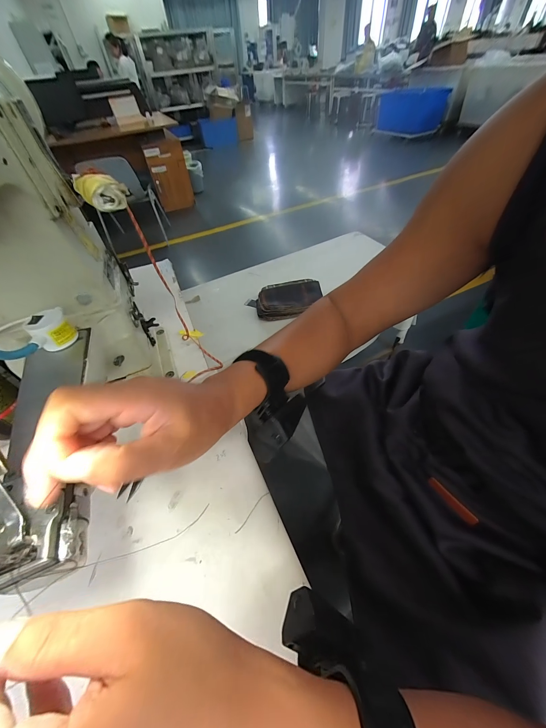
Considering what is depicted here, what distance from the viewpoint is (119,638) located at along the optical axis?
0.395 ft

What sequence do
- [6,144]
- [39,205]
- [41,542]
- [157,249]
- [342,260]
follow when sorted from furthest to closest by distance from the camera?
[157,249] > [342,260] > [39,205] > [6,144] > [41,542]

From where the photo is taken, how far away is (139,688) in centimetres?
10.8

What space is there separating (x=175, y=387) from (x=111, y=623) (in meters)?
0.128

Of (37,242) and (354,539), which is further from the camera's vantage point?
(354,539)

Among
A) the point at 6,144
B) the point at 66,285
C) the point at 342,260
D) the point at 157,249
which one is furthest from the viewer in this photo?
the point at 157,249

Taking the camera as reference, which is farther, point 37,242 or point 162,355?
point 162,355

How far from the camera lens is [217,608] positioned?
9.60 inches

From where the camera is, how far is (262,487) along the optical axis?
12.22 inches

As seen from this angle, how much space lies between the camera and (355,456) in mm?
475

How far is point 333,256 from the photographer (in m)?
1.212

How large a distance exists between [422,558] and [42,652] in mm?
425

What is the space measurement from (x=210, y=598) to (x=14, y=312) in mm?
366

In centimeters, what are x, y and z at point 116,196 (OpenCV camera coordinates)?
(-16.0, -17.2, 27.0)

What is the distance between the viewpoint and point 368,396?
499 millimetres

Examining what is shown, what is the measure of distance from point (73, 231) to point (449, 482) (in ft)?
1.908

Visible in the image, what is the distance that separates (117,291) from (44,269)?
8.9cm

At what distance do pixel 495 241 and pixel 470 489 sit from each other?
308 millimetres

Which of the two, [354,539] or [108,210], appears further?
[354,539]

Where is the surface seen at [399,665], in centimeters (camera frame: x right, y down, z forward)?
(14.1, 33.5, 29.1)

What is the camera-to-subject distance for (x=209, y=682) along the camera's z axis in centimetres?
11.6

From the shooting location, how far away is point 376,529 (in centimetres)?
41.2

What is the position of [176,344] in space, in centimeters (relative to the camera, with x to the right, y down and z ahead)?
(-18.8, -3.9, 51.4)
